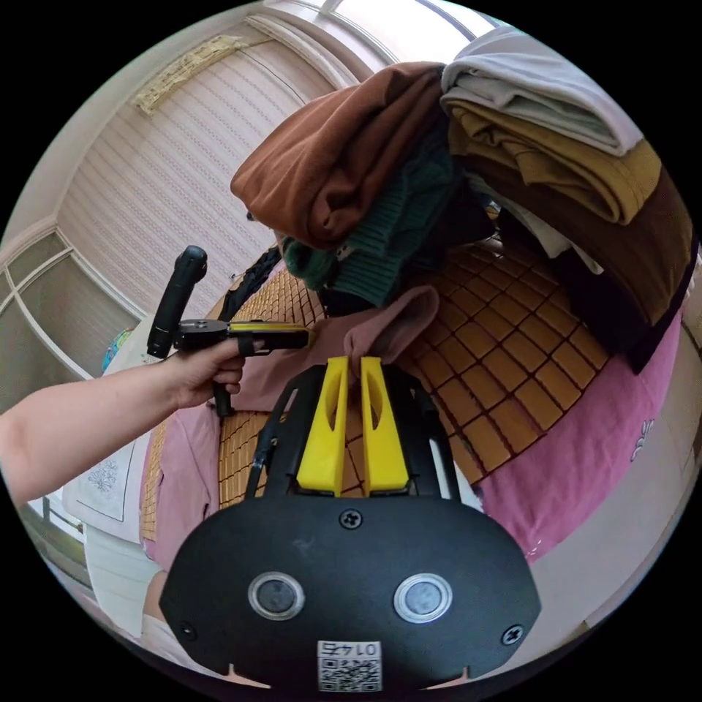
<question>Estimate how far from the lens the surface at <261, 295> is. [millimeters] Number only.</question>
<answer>706</answer>
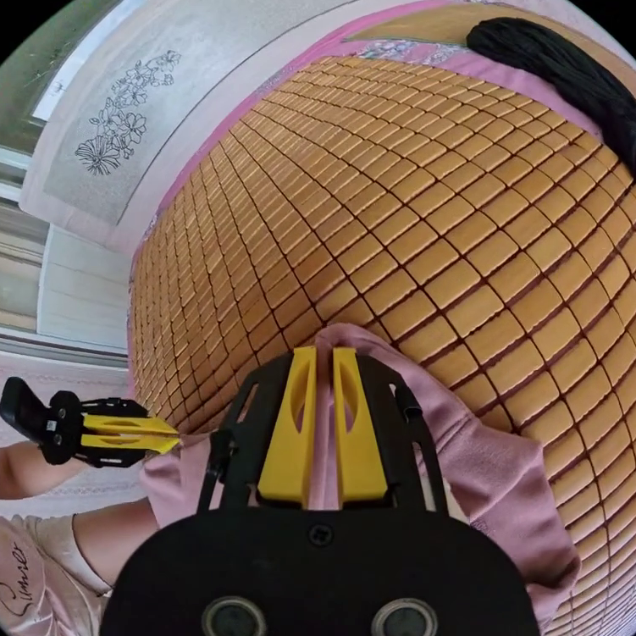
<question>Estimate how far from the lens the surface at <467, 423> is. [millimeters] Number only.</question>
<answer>113</answer>
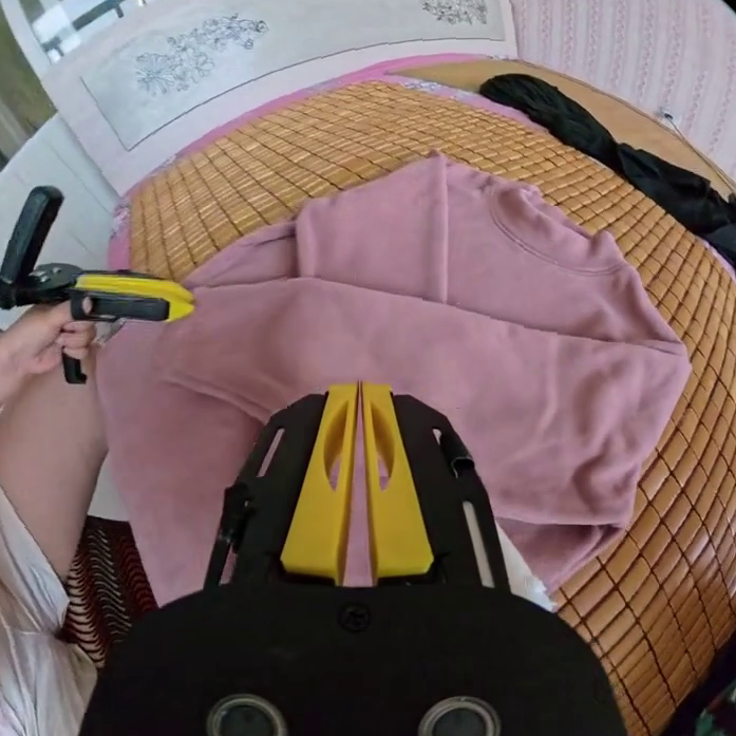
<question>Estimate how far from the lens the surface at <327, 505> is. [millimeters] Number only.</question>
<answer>69</answer>
